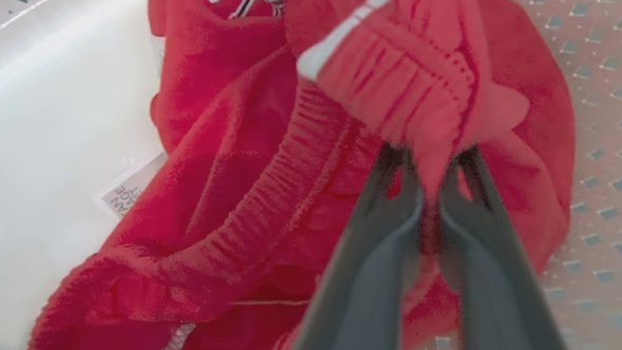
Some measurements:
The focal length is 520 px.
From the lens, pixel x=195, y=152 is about 0.186m away.
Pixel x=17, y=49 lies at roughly 0.199m from the camera.
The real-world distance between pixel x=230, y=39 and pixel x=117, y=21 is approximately 0.059m.
